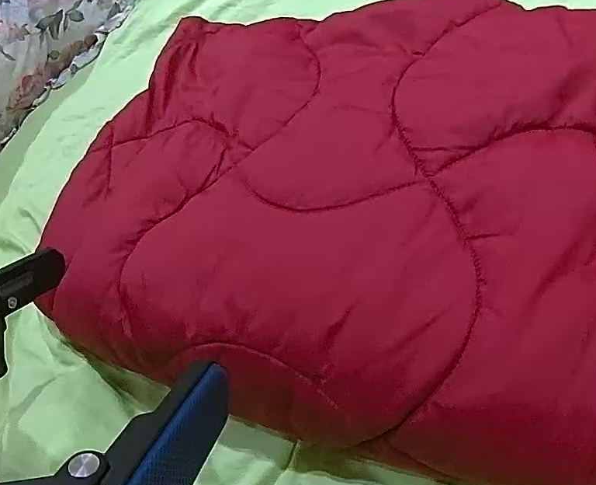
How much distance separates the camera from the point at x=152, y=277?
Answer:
26.1 cm.
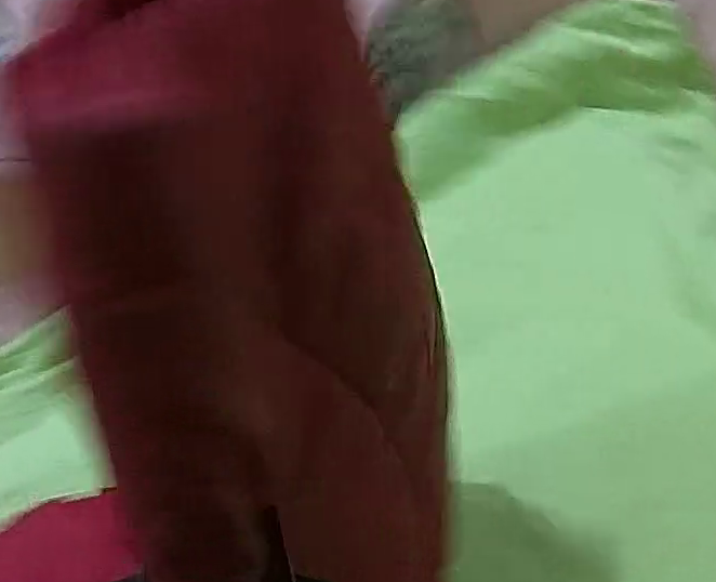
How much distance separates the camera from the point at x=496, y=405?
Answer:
29.3 cm.
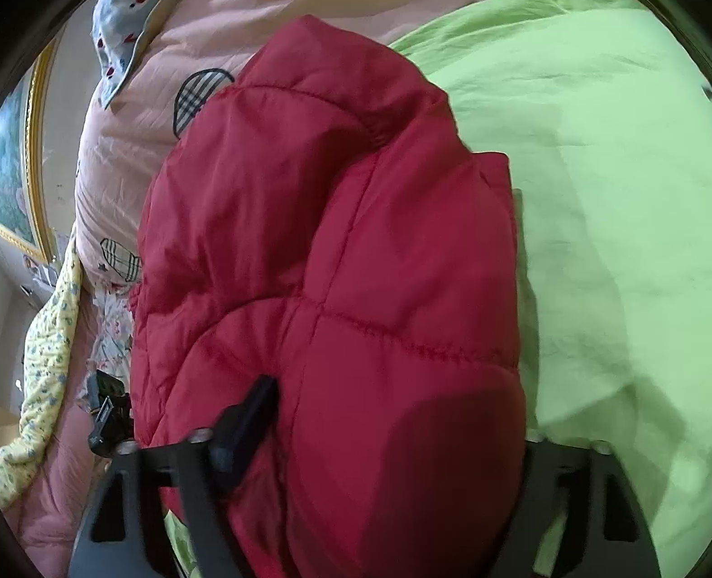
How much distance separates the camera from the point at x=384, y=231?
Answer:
8.0 cm.
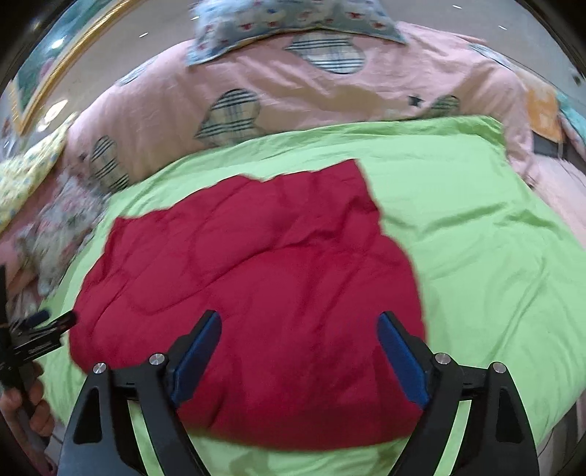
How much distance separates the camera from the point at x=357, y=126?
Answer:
49.4 cm.
